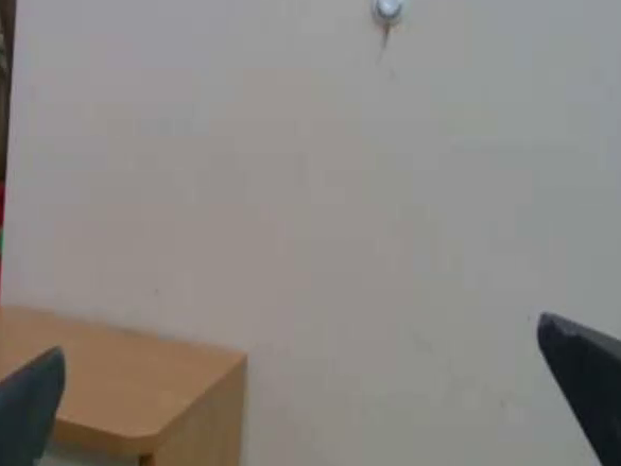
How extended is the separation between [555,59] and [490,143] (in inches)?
4.18

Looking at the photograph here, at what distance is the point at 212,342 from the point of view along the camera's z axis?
0.754 metres

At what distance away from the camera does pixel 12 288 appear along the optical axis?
792mm

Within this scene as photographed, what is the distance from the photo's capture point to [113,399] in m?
0.474

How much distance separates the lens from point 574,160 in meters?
0.690

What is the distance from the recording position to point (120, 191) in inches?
30.24

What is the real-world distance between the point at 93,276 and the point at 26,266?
4.81 inches

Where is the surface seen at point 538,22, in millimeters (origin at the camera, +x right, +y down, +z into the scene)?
(284, -197, 690)

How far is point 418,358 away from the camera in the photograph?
2.361 feet

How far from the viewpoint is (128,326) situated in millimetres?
770

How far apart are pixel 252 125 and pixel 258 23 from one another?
0.348ft

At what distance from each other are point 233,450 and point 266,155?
1.032 feet

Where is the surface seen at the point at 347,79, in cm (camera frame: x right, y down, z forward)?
(4.8, -15.6, 72.3)

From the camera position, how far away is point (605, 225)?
0.687m

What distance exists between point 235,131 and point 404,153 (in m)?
0.238

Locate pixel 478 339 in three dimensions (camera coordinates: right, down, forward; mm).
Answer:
(223, 108, 709)

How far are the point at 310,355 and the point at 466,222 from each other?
0.251 metres

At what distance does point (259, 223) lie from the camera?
2.434 ft
